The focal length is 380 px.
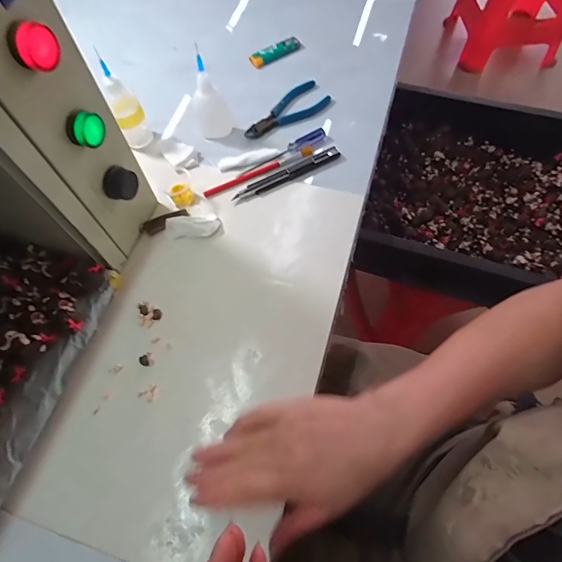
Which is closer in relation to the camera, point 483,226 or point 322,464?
point 322,464

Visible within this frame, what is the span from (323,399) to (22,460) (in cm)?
26.3

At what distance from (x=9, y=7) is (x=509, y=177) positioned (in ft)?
2.787

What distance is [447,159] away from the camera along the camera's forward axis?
0.806 metres

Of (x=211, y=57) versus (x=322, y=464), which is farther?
(x=211, y=57)

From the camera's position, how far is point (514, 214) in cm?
72.7

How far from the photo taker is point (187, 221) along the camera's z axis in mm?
424

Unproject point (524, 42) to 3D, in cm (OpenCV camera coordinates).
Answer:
(99.3, -97.1, 153.8)

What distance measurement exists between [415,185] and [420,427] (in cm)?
60.1

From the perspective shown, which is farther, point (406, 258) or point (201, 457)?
point (406, 258)

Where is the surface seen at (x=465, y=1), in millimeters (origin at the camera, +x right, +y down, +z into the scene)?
(781, -1182, 1596)

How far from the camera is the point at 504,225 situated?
28.57 inches

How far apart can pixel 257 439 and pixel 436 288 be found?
48.1 cm

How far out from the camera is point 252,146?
48.4cm

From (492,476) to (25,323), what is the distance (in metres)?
0.403

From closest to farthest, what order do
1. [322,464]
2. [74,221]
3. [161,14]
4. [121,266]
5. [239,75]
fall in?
[322,464], [74,221], [121,266], [239,75], [161,14]

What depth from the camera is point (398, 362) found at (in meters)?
0.481

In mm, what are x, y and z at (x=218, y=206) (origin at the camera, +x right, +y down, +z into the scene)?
(-73, -87, 444)

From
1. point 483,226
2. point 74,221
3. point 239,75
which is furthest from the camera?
point 483,226

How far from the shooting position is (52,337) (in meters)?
0.353

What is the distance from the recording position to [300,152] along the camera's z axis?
1.545ft

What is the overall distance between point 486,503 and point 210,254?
32.5 cm

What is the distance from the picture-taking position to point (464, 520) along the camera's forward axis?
9.79 inches
